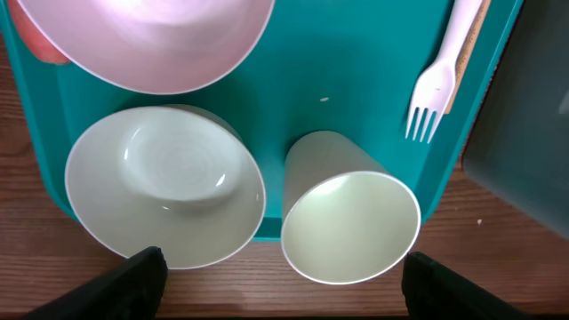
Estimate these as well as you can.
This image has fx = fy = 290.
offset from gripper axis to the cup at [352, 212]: 4.8 centimeters right; 5.1 centimeters down
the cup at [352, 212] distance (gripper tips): 12.1 centimeters
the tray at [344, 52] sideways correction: 4.0 centimeters right
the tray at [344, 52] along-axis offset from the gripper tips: 13.5 centimeters
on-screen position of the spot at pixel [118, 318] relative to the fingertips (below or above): below
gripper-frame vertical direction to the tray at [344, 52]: up
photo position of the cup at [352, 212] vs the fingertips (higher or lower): higher
